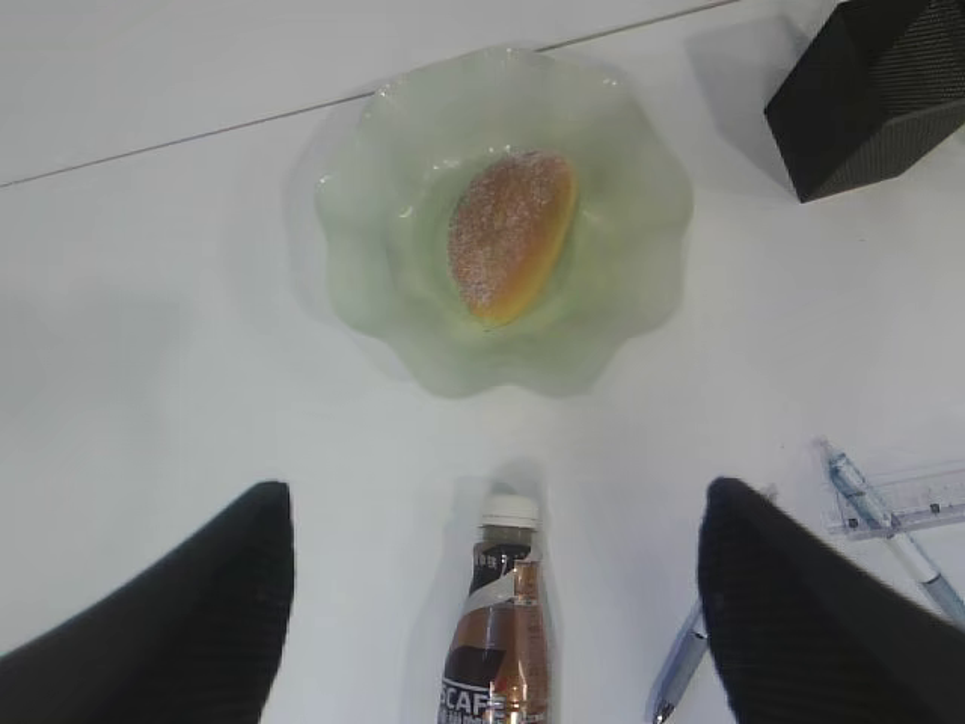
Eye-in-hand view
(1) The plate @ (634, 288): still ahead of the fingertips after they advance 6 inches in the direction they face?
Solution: yes
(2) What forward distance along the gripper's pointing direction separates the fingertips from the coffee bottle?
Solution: 7.9 inches
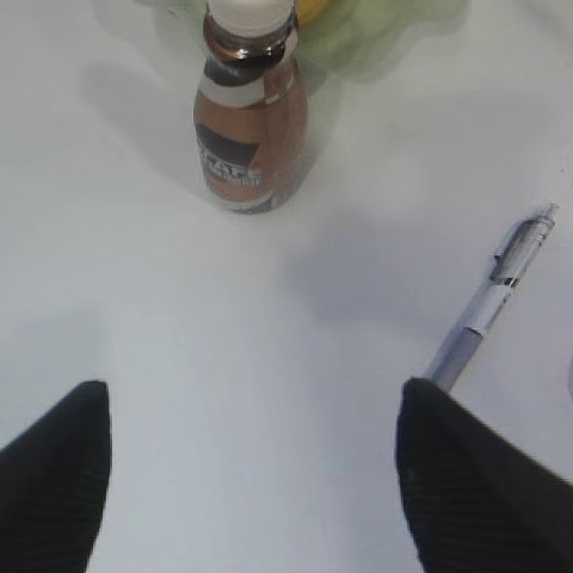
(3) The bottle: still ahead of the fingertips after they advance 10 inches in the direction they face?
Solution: no
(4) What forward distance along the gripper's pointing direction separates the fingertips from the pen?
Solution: 7.8 inches
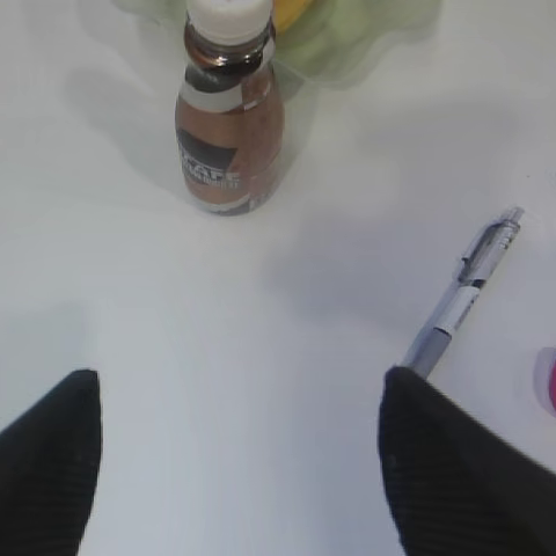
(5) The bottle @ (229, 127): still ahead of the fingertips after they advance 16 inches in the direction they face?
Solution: no
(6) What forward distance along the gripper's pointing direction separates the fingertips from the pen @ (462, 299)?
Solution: 7.9 inches
